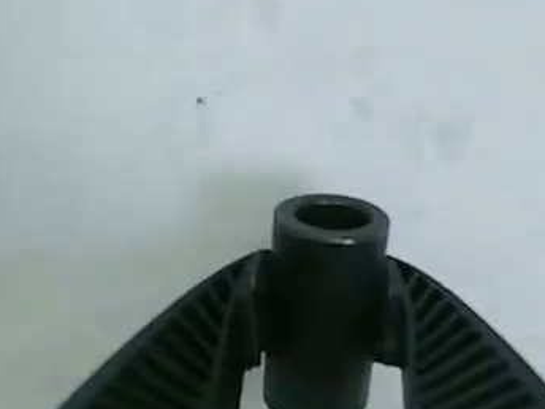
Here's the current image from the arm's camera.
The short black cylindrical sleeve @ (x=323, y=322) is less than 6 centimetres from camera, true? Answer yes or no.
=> No
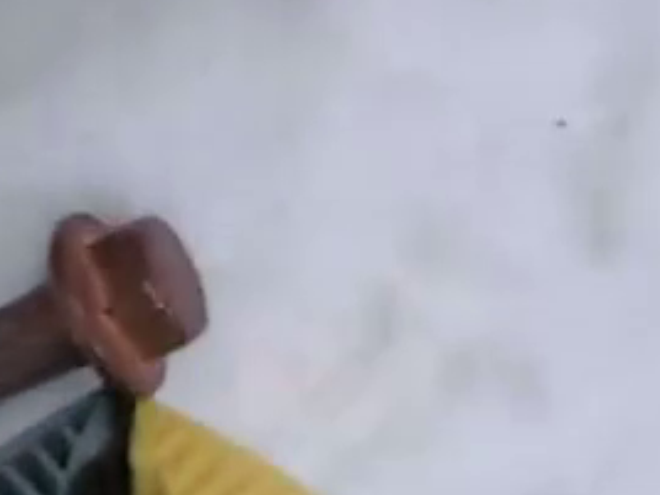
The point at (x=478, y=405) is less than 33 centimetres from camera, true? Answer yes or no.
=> Yes
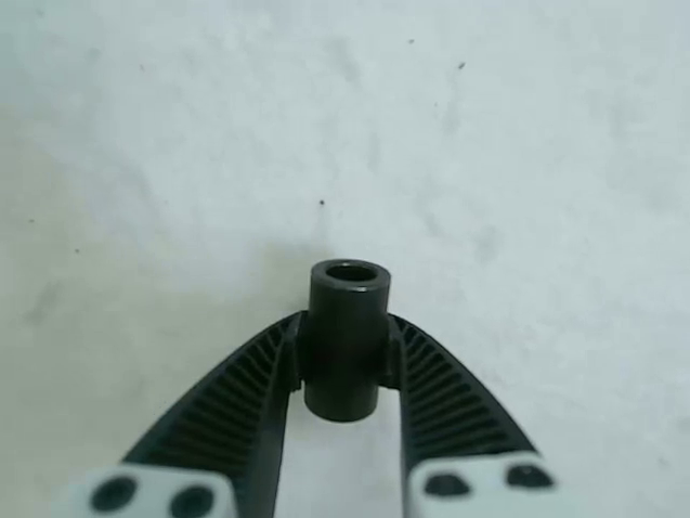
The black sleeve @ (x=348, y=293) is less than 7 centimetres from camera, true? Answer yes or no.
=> No
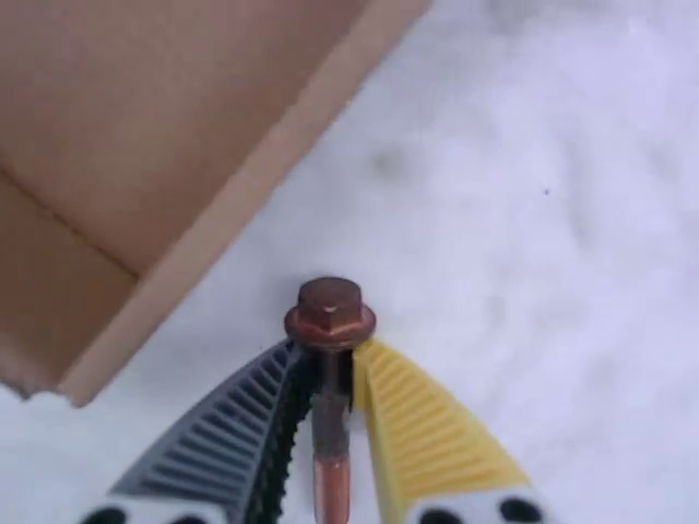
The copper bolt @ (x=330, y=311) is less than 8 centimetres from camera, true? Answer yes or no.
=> No
